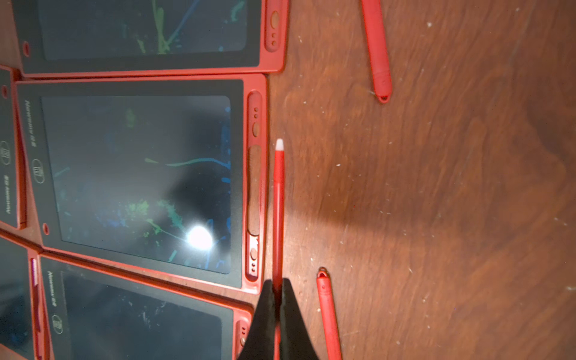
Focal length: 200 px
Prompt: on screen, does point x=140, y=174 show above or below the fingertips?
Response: Above.

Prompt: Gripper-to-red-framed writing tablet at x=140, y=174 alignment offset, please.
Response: 107mm left / 22mm up.

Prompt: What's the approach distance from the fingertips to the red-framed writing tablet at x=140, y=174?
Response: 75mm.

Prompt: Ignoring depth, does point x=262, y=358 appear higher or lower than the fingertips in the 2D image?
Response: Lower.

